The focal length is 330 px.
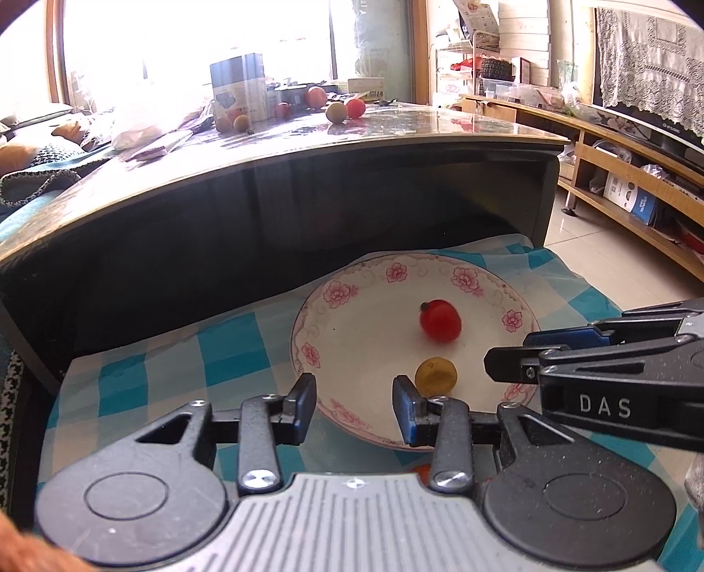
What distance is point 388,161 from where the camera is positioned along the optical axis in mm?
238

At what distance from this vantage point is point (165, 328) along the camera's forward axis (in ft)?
0.856

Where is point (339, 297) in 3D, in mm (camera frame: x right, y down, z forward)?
(-12, -6, 268)

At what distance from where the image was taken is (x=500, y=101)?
3.951ft

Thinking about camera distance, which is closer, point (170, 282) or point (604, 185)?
point (170, 282)

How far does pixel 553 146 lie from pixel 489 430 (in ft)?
1.060

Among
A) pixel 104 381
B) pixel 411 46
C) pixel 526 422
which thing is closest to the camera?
pixel 526 422

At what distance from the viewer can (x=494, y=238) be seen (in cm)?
34.1

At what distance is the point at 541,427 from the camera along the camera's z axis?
0.075 metres

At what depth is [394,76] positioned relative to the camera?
86.35 inches

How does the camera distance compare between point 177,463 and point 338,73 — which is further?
point 338,73

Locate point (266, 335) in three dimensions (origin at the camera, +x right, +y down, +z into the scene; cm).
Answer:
(-7.1, 2.5, 25.9)

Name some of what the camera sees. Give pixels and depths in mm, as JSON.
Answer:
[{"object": "red tomato", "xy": [440, 320], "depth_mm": 228}, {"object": "plate", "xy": [308, 352], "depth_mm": 223}, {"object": "dark table", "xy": [308, 176], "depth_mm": 223}, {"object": "small yellow-brown fruit", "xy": [436, 376], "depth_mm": 196}]

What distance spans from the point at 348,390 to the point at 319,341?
0.147ft

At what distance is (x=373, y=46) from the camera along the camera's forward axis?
2002mm

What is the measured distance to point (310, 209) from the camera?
9.63 inches

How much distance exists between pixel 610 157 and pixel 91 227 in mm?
1266

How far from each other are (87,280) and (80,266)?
1.4 cm
